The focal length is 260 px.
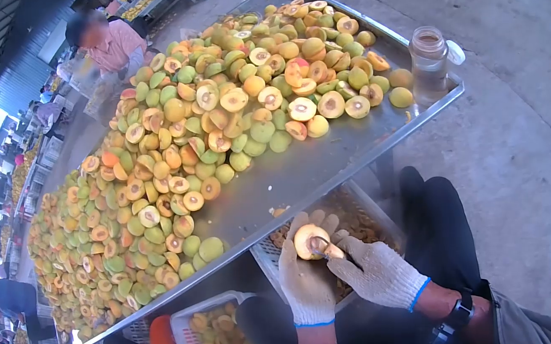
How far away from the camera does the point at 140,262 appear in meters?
0.683

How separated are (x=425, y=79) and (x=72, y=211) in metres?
1.196

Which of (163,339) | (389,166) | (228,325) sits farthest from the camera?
(163,339)

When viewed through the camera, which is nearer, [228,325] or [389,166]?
[228,325]

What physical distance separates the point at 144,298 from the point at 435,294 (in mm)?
768

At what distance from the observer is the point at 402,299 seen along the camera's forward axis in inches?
11.00

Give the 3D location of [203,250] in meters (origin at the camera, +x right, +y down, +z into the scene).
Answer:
(-0.195, 0.206, 0.648)

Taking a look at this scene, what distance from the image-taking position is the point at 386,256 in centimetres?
31.9

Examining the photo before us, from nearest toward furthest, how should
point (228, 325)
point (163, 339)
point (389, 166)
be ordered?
point (228, 325) < point (389, 166) < point (163, 339)

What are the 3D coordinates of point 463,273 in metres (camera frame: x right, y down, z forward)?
(0.323, 0.173, 0.335)

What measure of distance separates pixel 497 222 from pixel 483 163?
0.252m

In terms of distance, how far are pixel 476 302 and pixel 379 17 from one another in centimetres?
166.3

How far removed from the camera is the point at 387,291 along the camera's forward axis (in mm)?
289

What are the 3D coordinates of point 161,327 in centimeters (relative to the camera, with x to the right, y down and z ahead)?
(-57.7, 74.2, 100.5)

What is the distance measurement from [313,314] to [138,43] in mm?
1713

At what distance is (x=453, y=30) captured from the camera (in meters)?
1.073

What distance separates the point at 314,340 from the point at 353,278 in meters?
0.118

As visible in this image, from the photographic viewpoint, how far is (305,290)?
346 millimetres

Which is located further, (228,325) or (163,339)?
(163,339)

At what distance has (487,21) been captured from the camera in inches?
38.43

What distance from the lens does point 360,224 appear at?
2.752ft

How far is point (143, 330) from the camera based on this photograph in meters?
1.055
